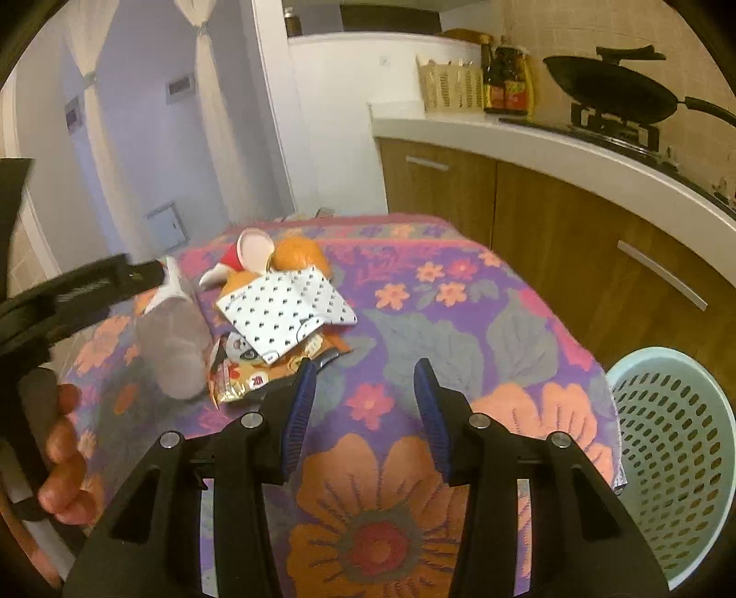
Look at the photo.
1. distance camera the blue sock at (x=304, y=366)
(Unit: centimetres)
I'd need a view that shows the blue sock, and this one doesn't.
2. Say which is more distant from the camera: the wrapper at (x=243, y=376) or pixel (x=502, y=246).
Looks like pixel (x=502, y=246).
3. Which is closer: pixel (x=513, y=294), pixel (x=441, y=256)?
Pixel (x=513, y=294), by the look of it.
